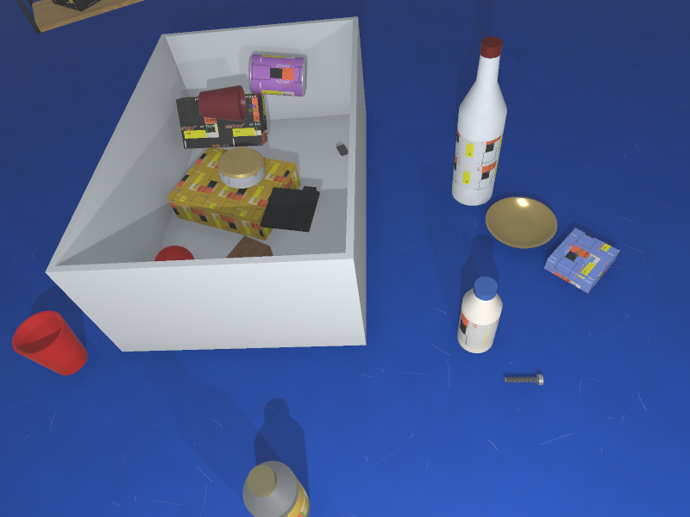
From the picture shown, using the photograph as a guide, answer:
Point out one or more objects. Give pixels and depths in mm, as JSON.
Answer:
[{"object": "bolt", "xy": [530, 379], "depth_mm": 704}, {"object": "tile", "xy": [290, 209], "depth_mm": 887}, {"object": "box", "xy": [221, 128], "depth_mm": 991}, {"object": "bottle", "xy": [275, 492], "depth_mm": 542}]

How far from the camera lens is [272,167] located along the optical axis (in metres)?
0.964

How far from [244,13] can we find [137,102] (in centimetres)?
78.5

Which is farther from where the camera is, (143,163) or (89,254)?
(143,163)

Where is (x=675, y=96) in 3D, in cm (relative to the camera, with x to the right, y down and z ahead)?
(70.8, -34.8, 106.5)

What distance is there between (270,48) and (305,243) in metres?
0.423

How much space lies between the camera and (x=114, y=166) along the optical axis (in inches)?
31.40

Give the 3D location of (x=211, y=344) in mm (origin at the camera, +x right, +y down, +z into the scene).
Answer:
(-211, 136, 787)

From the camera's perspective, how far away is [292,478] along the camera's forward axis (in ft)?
1.864

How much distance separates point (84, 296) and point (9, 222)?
19.81 inches

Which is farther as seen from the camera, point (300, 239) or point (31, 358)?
point (300, 239)

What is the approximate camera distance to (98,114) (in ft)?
4.110

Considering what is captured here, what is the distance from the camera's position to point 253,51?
1025 mm

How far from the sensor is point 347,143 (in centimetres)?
107.7

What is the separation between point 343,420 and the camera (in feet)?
2.320

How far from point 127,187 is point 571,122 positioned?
88.3 cm

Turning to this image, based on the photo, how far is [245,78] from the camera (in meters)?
1.075

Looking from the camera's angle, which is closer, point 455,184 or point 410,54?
point 455,184
